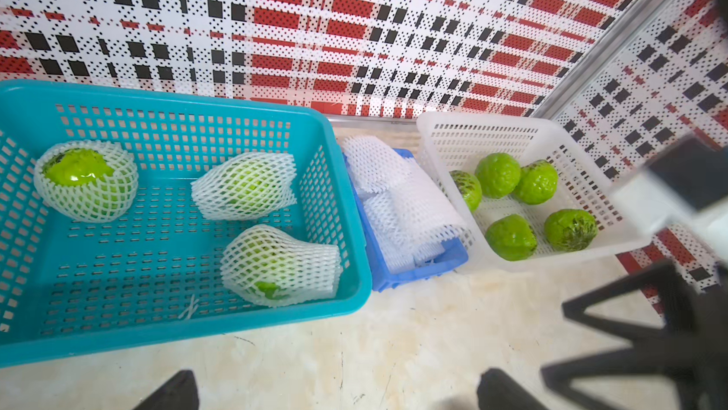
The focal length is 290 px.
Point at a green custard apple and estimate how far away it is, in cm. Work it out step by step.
Position in the image: (498, 168)
Endpoints: (491, 154), (506, 195)
Apparent size = √((506 − 491)² + (195 − 154)²) = 44 px
Actual size ≈ 7.2 cm
Distance from the camera = focal length × actual size ÷ apparent size = 290 × 7.2 ÷ 44 = 47.5 cm
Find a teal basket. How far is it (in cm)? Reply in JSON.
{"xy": [37, 286], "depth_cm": 28.9}
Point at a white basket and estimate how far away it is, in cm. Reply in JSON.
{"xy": [460, 138], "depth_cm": 51.9}
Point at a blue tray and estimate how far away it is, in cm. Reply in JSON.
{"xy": [452, 259], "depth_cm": 40.7}
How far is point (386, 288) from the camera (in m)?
0.40
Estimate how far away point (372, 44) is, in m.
0.51
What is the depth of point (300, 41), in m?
0.47
